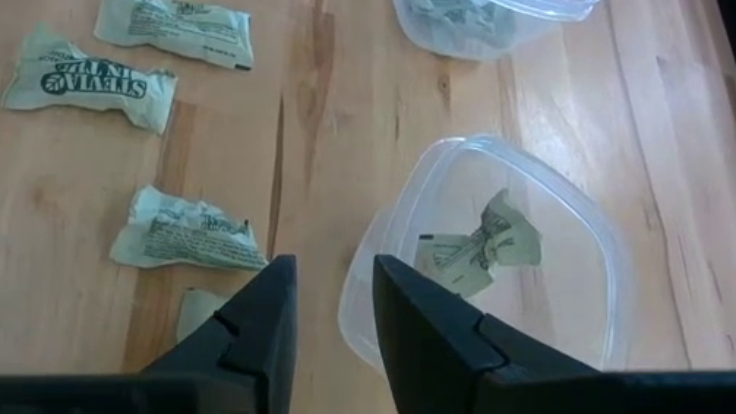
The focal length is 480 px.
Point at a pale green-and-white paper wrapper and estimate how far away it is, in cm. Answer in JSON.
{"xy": [177, 230], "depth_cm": 15.5}
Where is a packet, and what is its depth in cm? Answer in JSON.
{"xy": [196, 31], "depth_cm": 18.2}
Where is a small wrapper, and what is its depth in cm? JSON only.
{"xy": [457, 258], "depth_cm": 18.2}
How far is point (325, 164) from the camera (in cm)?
19.6
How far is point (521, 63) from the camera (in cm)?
26.4
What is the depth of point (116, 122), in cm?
16.9
